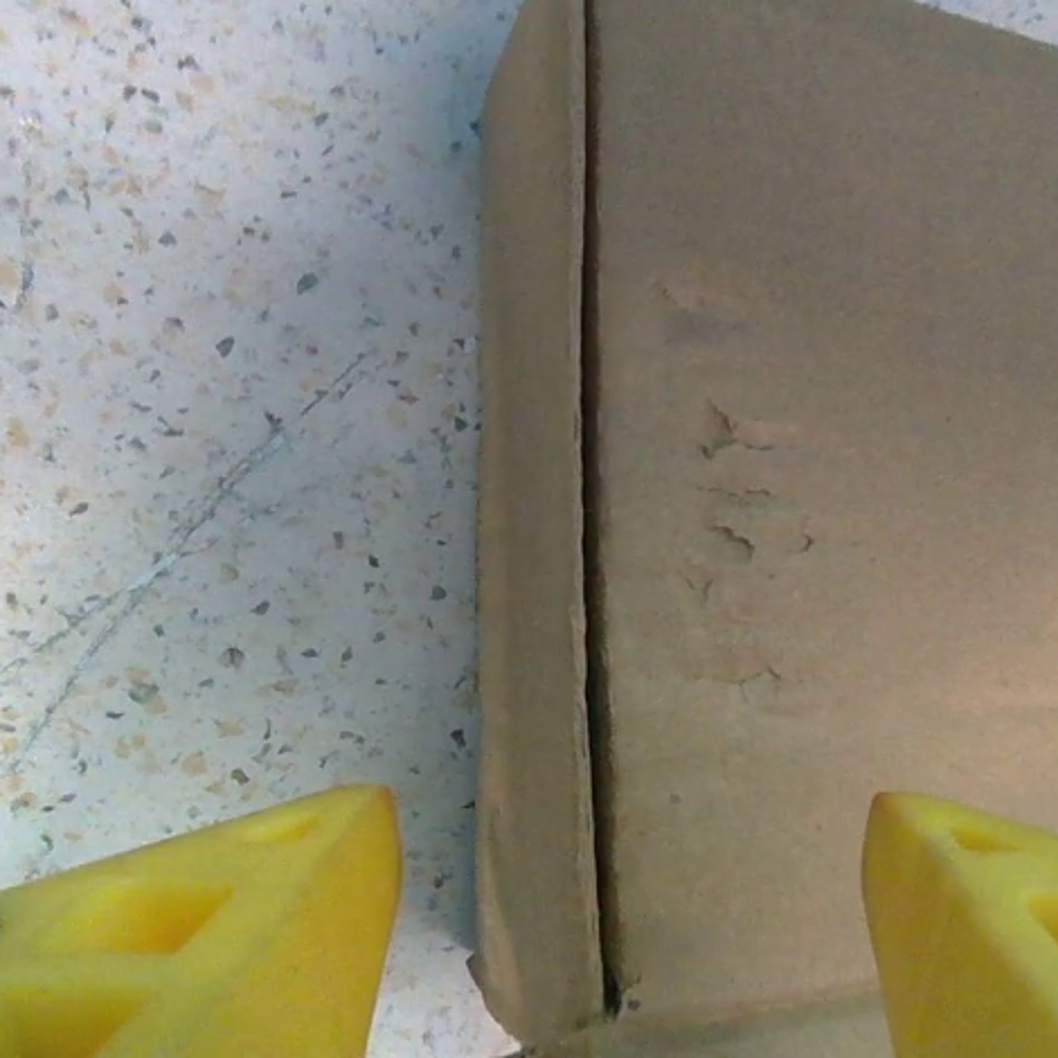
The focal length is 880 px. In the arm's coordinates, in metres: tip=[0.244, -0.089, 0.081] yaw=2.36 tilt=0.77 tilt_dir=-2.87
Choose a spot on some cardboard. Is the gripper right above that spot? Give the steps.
Cardboard: pixel (912, 467)
Spot straight below the gripper: (505, 787)
Gap right in the picture ≈ 0.065 m
Gap up in the picture ≈ 0.052 m
Picture right, in the arm's axes = (cos(yaw), sin(yaw)) = (cos(2.36), sin(2.36)) = (-0.710, 0.704)
Picture up, in the arm's axes = (-sin(yaw), cos(yaw)) = (-0.704, -0.710)
Move = gap right × picture right + gap up × picture up = 0.065 × (-0.710, 0.704) + 0.052 × (-0.704, -0.710) = (-0.083, 0.009) m
Goal = tip + move = (0.244, -0.089) + (-0.083, 0.009) = (0.161, -0.080) m
Distance to move = √((-0.083)² + 0.009²) = 0.083 m
Lined up (within 0.02 m)? 0.083 ≥ 0.02, so no
